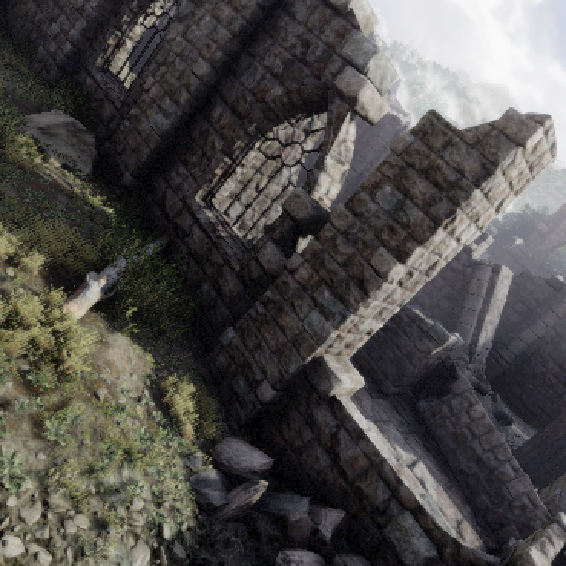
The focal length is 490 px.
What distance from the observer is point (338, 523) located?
626 centimetres

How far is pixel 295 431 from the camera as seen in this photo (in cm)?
745

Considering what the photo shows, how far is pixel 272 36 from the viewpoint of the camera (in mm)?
8859

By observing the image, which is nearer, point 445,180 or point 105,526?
point 105,526

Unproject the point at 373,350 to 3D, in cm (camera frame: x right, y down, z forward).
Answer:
(217, 162, 1189)

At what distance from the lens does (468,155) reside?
6.39 metres

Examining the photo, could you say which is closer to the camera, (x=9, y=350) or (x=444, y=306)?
(x=9, y=350)

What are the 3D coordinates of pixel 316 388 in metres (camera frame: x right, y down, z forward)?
(0.50, 1.56, 7.30)

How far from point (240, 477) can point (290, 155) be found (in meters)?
8.30

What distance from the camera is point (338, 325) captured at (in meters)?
7.00

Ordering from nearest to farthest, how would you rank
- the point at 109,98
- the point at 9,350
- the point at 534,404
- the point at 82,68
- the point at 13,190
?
the point at 9,350 → the point at 13,190 → the point at 109,98 → the point at 82,68 → the point at 534,404

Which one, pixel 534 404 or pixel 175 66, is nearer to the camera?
pixel 175 66

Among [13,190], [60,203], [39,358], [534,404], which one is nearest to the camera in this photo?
[39,358]

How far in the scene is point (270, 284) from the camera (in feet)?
26.6

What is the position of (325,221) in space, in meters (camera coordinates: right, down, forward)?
(0.70, -1.02, 8.10)

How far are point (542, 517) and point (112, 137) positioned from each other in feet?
38.5

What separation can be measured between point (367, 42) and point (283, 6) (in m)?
2.11

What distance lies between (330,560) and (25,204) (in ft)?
21.3

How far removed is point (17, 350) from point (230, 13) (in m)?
7.19

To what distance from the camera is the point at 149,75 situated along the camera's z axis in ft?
34.6

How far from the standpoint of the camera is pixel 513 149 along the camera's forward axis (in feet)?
20.1

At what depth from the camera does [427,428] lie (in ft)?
39.8

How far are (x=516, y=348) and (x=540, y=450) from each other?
865cm
